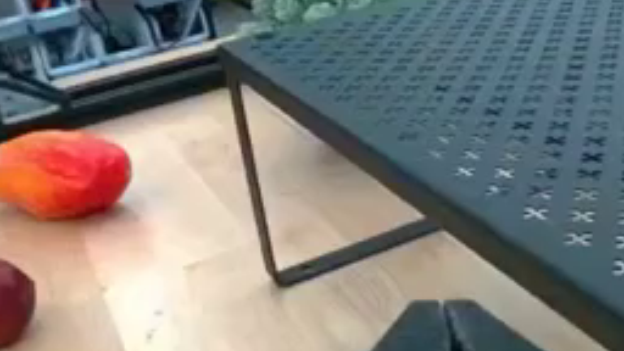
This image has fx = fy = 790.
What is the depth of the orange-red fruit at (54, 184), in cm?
56.0
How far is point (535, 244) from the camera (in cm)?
18.4
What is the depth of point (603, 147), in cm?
22.7
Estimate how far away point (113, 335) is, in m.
0.418
